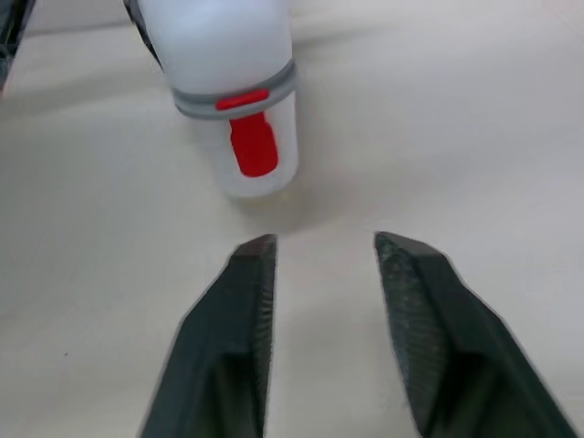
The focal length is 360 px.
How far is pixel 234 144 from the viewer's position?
0.141m

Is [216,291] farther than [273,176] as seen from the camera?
No

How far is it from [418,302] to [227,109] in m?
0.093

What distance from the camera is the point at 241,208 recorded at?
178 mm

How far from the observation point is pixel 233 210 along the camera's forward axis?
17.9 centimetres

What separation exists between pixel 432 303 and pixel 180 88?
0.108m

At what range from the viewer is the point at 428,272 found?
2.72 inches

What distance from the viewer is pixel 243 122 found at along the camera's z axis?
0.438 feet

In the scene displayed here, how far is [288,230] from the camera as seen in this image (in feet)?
0.535

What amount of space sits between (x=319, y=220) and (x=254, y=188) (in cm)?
3.3

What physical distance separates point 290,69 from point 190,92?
3.7cm

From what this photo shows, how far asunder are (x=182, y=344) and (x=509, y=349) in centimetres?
5.7

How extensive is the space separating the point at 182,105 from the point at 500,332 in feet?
0.393

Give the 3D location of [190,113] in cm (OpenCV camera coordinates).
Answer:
(-3.7, -3.9, 12.9)

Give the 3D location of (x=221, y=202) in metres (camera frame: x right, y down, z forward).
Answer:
(-0.037, -0.009, 0.183)

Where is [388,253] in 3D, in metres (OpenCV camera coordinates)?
(0.023, 0.008, 0.087)

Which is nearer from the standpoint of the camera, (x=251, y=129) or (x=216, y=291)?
(x=216, y=291)

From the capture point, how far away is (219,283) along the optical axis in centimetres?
6.9

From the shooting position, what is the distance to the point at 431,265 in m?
0.071

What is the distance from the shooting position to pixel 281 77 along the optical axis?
12.8 centimetres
